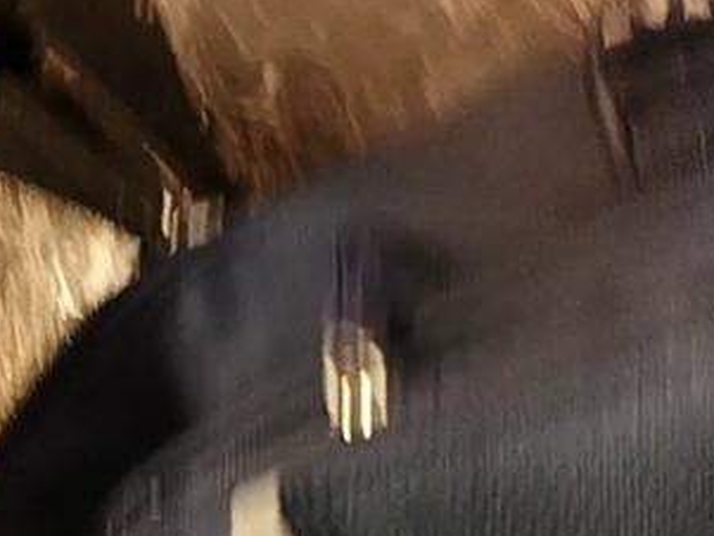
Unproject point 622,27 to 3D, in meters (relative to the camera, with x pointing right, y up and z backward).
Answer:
(0.067, 0.060, -0.190)

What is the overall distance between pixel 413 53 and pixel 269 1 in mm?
50

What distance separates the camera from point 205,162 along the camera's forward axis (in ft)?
0.54

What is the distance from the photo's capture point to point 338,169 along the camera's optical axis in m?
0.21

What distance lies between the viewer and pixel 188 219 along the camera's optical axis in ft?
0.54

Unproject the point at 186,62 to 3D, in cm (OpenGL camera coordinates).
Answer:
(-5.1, 6.1, -23.4)

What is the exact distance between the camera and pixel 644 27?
0.19 meters

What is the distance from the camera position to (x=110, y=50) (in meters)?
0.14

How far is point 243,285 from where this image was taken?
0.15 meters

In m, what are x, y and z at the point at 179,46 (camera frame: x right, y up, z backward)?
(-0.054, 0.068, -0.237)

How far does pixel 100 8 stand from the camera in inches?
5.43

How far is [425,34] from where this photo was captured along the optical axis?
21.0cm

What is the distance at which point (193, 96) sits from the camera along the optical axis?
23.0 cm
